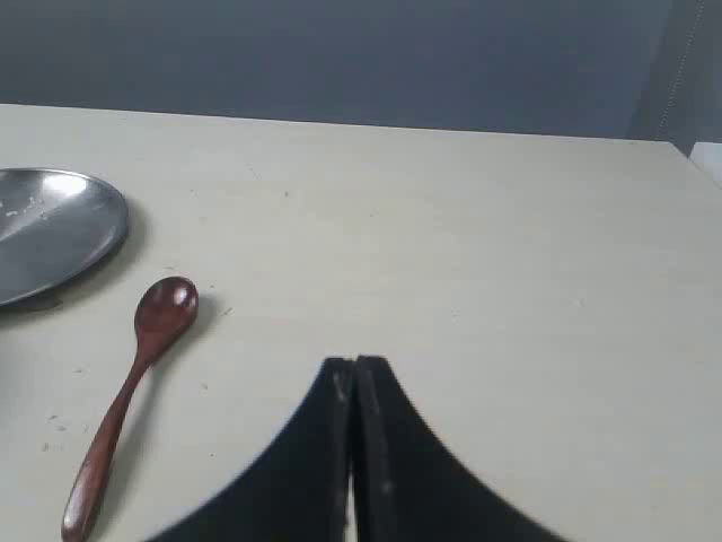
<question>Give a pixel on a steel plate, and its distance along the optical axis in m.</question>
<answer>(56, 226), 0.457 meters</answer>
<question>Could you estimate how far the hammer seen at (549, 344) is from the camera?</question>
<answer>I can't see the hammer here.</answer>
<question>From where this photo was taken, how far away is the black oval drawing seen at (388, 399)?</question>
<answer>This photo doesn't show any black oval drawing.</answer>
